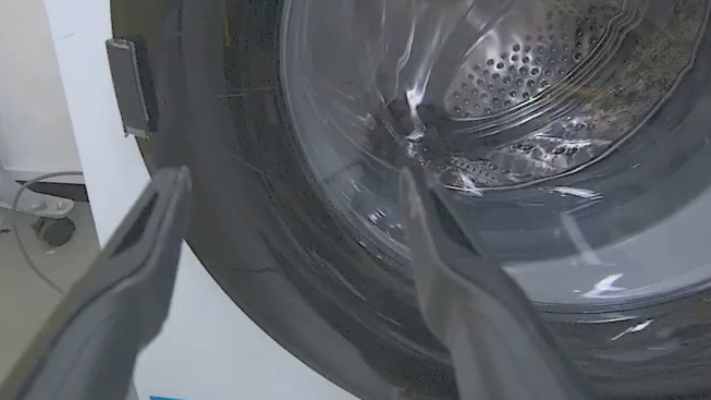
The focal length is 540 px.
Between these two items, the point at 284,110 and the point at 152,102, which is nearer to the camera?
the point at 152,102

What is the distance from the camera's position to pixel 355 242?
0.389 m

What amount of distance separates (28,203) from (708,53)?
1025mm

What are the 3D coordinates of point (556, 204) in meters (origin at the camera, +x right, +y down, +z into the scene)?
(0.148, 0.003, 0.414)

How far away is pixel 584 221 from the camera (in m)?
0.406

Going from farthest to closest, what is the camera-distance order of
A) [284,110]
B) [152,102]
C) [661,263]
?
[661,263] → [284,110] → [152,102]

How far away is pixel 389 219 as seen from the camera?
39.9 centimetres

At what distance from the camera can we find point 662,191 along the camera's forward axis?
38.8cm

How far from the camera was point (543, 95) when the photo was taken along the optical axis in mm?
385

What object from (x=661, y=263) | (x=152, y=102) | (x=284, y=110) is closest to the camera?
(x=152, y=102)

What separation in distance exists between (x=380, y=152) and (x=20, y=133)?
0.873 m

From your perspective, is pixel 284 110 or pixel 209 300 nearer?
pixel 284 110

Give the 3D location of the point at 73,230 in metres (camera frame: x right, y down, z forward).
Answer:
(-0.528, 0.059, 0.946)

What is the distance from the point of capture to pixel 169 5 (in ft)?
0.921

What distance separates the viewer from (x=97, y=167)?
370 millimetres

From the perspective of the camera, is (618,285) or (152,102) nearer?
(152,102)

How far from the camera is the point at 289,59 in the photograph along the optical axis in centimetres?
33.7

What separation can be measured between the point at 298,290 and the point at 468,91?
0.615 ft

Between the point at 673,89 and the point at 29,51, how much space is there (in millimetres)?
950

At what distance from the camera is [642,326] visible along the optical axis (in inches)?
16.02

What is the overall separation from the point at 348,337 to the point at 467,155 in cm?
16.0

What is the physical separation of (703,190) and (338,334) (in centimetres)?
27.4

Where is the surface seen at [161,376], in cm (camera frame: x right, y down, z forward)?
(-18.1, 16.3, 48.8)
